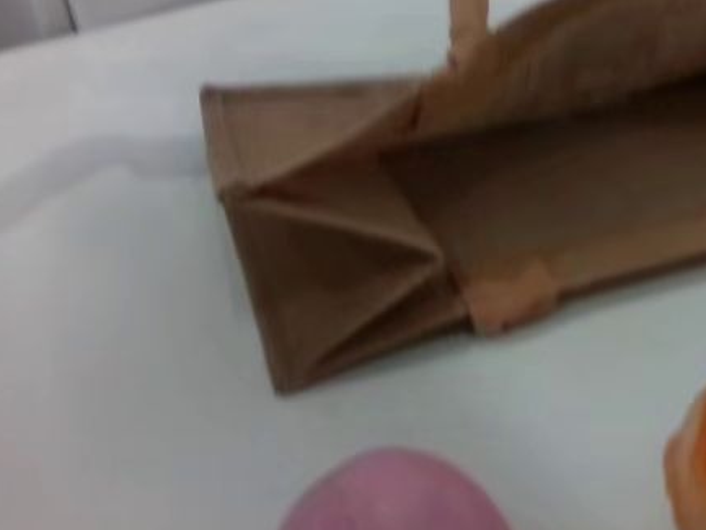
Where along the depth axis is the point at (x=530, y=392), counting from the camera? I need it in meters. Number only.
0.388
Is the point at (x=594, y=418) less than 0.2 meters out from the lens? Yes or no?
no
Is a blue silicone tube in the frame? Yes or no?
no
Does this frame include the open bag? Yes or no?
yes
